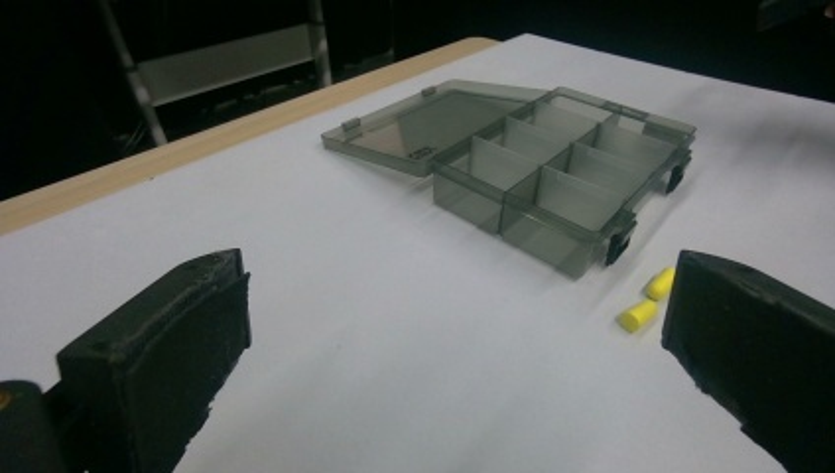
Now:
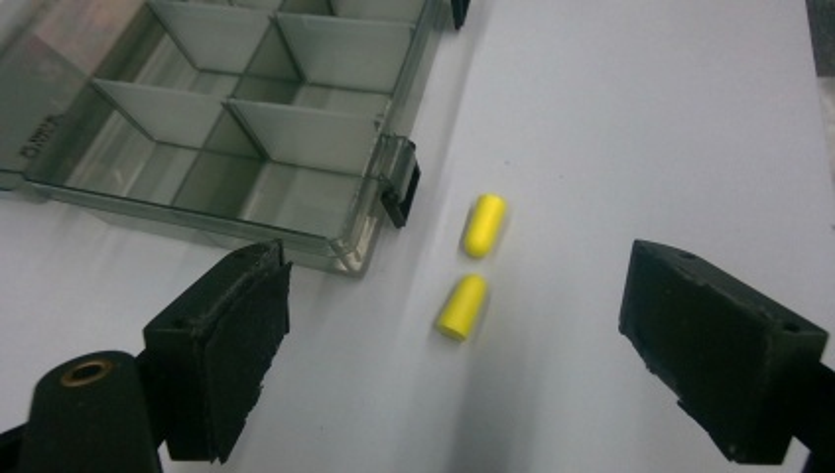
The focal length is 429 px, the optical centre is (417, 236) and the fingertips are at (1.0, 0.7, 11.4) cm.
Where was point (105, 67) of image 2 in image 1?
[477, 134]
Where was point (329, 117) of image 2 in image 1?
[597, 190]
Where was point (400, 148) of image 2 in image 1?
[630, 219]
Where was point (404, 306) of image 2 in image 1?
[598, 304]
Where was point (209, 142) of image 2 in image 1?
[518, 185]
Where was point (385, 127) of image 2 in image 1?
[627, 204]
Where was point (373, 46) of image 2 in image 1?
[622, 175]
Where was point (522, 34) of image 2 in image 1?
[711, 210]
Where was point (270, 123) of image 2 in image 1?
[558, 184]
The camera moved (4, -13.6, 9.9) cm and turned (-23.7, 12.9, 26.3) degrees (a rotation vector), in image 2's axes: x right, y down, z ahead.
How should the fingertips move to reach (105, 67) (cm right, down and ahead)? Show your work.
Match in image 1: (477, 134)
Lens distortion: small
Without the rotation = (477, 134) rotated by (23.7, -12.9, -26.3) degrees = (274, -80)
Shift in x = 274 - 105 = 169 px
Pixels from centre = 274 - 417 = -143 px
Depth = (focal length * move right - pixels from centre * move ahead) / shift = (429 * 4 - (-143) * 9.9) / 169 = (1716 - (-1415.7)) / 169 = 3131.7 / 169 = 18.5 cm
Right of the camera ≈ -13.6 cm
Down from the camera ≈ -7.4 cm
From the fingertips = (right, down, depth) - fingertips = (-13.6, -7.4, 18.5) - (1.0, 0.7, 11.4) = (-14.6, -8.1, 7.1) cm
If I closed now, would that point be between the fingertips? no
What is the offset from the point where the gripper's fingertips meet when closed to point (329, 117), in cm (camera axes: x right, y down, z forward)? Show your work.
Match in image 1: (597, 190)
Lens distortion: small
Without the rotation = (597, 190) rotated by (23.7, -12.9, -26.3) degrees = (429, -61)
Shift in y = -61 - 117 = -178 px
Pixels from centre = -61 - 236 = -297 px
Depth = (focal length * move down - pixels from centre * move ahead) / shift = (429 * (-13.6) - (-297) * 9.9) / (-178) = (-5834.4 - (-2940.3)) / (-178) = -2894.1 / (-178) = 16.3 cm
Right of the camera = (x - centre x) * depth / focal length = (329 - 417) * 16.3 / 429 = -3.3 cm
Down from the camera = (y - centre y) * depth / focal length = (117 - 236) * 16.3 / 429 = -4.5 cm
From the fingertips = (right, down, depth) - fingertips = (-3.3, -4.5, 16.3) - (1.0, 0.7, 11.4) = (-4.3, -5.2, 4.9) cm
If I closed now, would that point be between the fingertips? no
